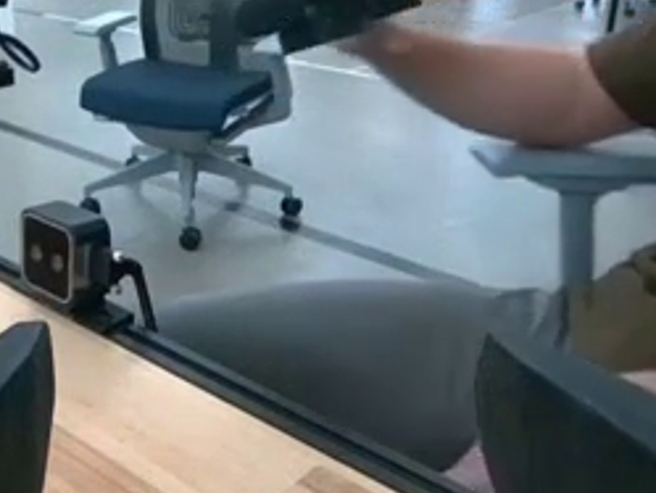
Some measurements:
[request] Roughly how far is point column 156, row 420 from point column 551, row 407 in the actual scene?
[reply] approx 31.0 cm
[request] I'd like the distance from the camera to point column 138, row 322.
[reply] About 46.6 cm from the camera.
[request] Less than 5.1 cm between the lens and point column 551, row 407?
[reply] no
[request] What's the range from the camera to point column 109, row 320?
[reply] The depth is 45.0 cm.
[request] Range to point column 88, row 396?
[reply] Point column 88, row 396 sits about 39.2 cm away.
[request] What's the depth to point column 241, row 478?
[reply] I'd say 35.0 cm.
